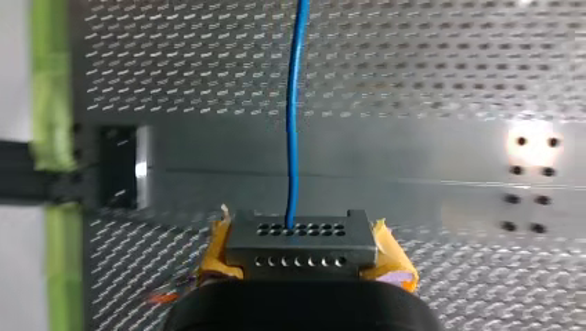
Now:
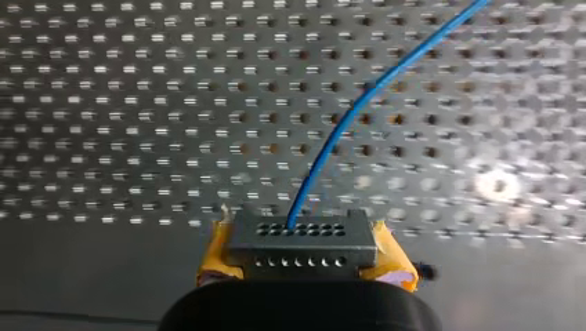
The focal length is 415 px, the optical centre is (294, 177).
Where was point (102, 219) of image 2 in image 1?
[342, 114]
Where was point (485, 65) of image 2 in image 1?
out of view
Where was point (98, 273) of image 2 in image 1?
[338, 148]
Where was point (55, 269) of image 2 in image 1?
[309, 146]
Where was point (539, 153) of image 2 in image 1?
out of view
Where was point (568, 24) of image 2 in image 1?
out of view
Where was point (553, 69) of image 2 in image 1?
out of view
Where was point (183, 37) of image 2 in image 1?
out of view
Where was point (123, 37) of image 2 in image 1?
out of view
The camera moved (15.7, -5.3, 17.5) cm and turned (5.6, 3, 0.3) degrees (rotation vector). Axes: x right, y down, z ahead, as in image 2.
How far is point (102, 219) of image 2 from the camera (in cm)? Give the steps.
In image 1: (342, 114)
Lens distortion: small
With the camera's turn undone = (342, 114) rotated by (-5.6, -3, -0.3) degrees = (319, 155)
Parallax in x = 319 - 102 = 217 px
Pixels from centre = 319 - 294 = 25 px
Depth = (focal length * move right - pixels from centre * move ahead) / parallax = (415 * 15.7 - 25 * 17.5) / 217 = (6515.5 - 437.5) / 217 = 6078 / 217 = 28.0 cm
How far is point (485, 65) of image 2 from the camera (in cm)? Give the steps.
In image 1: out of view, so can't triangulate
Estimated depth ≈ 25.1 cm
